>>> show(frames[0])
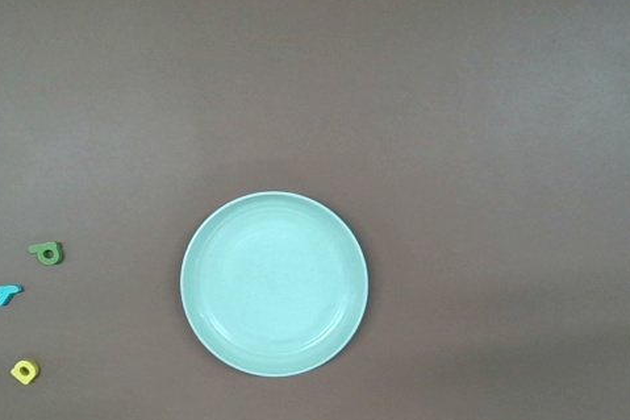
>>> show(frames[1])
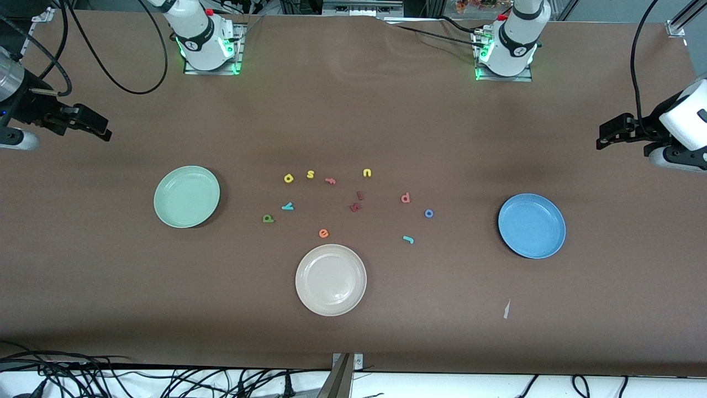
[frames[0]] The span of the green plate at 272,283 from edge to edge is 19.9 cm.
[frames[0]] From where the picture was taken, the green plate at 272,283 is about 55.9 cm away.
